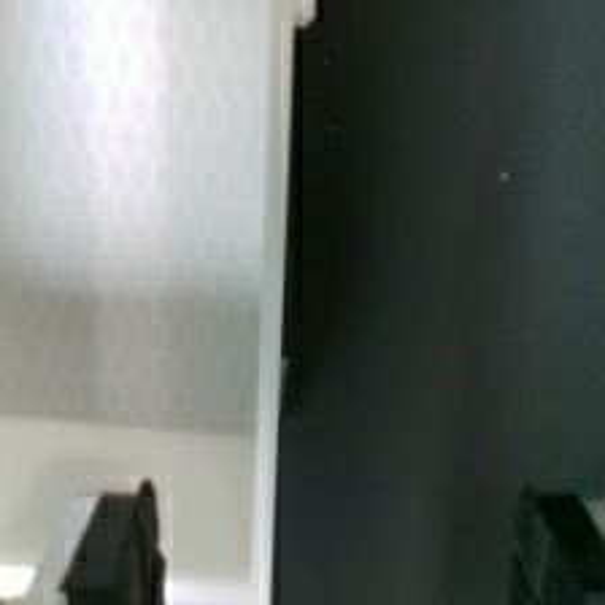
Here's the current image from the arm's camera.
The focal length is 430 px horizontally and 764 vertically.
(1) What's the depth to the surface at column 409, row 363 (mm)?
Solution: 142
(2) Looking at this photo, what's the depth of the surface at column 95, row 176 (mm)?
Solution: 126
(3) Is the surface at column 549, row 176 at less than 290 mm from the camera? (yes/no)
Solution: yes
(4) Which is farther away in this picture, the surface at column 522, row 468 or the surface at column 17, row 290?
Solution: surface at column 522, row 468
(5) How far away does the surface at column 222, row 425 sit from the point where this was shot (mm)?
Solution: 141
